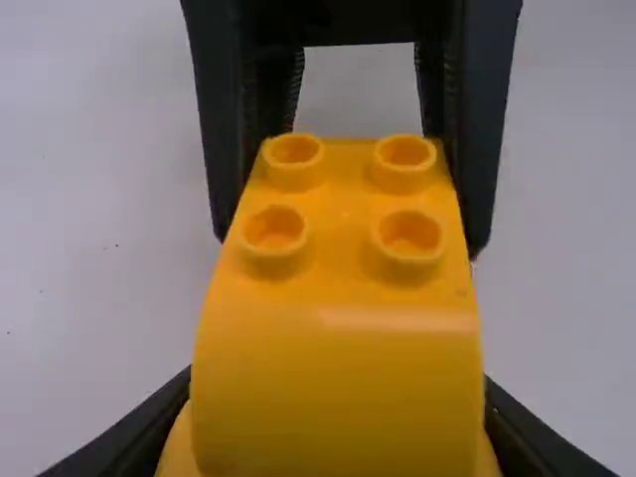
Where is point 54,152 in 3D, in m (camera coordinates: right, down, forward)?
(-0.114, -0.037, 0.160)

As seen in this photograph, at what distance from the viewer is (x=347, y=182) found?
0.219 feet

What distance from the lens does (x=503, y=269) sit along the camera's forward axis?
123 millimetres

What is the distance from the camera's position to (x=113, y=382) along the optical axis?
10.3 cm

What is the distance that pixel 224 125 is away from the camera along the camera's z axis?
2.53 inches

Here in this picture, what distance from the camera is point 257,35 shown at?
92 millimetres

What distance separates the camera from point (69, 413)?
9.8cm

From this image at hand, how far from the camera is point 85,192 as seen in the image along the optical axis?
0.477 ft

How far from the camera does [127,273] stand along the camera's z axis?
12.4cm

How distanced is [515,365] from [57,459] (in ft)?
0.387

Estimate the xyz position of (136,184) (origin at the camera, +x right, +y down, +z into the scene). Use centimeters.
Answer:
(-7.3, -2.2, 14.8)

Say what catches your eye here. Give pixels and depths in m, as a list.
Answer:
- yellow block [338, 388]: 0.045 m

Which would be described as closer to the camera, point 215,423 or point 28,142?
point 215,423

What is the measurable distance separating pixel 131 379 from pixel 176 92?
0.137 m

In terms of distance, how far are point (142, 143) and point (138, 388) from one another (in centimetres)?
10.4

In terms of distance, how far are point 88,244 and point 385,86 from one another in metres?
0.143

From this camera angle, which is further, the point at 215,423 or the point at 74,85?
the point at 74,85

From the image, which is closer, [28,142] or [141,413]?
[141,413]
